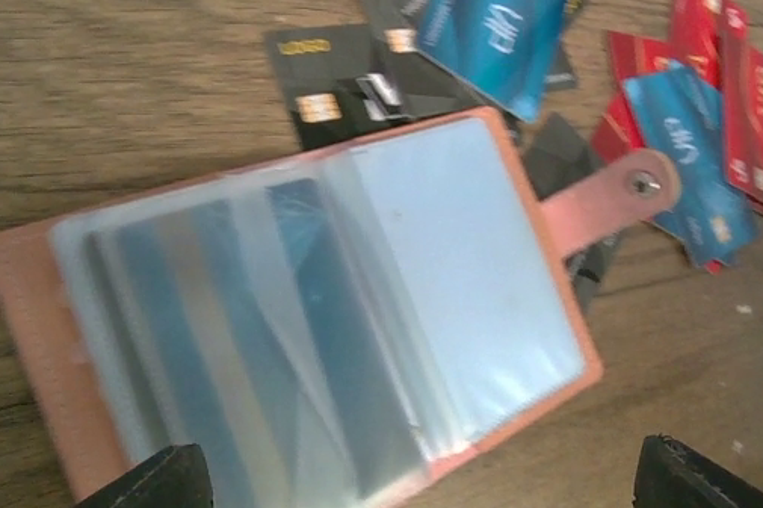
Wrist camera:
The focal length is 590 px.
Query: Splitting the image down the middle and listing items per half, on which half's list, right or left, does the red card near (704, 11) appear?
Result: right
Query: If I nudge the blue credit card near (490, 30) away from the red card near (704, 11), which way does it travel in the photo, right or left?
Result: left
